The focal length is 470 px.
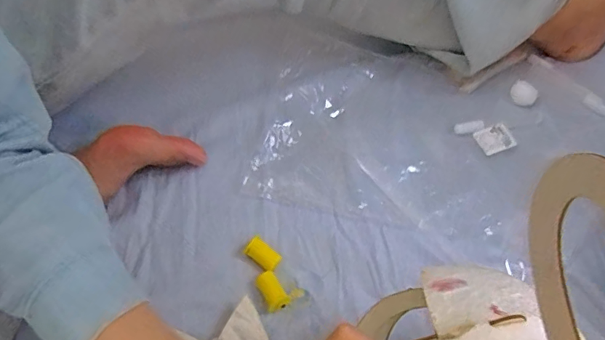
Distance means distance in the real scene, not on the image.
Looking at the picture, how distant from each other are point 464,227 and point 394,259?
0.077m

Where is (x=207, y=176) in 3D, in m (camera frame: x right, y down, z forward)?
(-0.096, 0.006, 0.473)

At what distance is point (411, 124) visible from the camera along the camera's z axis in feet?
1.686

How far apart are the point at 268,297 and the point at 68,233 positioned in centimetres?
17.3

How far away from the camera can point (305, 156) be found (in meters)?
0.481

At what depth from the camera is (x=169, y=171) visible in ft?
1.566

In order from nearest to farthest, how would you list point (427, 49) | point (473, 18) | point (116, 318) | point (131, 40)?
point (116, 318) < point (131, 40) < point (473, 18) < point (427, 49)

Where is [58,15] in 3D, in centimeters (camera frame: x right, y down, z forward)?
(-19.5, -12.3, 37.3)

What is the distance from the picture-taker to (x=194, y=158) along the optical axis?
1.486ft

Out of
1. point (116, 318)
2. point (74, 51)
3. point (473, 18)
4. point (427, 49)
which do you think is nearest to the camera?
point (116, 318)

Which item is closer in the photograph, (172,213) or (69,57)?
(69,57)

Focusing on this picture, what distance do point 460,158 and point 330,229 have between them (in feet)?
0.535

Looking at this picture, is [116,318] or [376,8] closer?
[116,318]

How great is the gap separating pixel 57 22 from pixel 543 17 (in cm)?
48.8

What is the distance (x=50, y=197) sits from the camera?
0.305 m

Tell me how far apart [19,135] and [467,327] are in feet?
1.026

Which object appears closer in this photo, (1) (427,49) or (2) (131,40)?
(2) (131,40)

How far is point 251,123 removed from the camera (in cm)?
50.0

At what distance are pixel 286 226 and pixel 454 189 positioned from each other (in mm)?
175

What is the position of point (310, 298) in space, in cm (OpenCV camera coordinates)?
(0.7, 11.3, 41.0)

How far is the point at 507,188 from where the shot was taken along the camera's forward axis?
47.0cm

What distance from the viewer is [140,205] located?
1.513 feet

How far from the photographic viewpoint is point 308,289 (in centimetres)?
41.6
